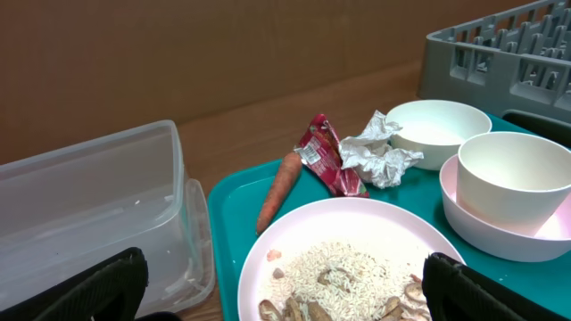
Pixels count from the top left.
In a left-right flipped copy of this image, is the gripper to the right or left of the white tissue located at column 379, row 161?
Right
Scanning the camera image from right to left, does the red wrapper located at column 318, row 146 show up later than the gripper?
No
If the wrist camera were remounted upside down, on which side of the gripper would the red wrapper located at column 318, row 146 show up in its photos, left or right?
Left
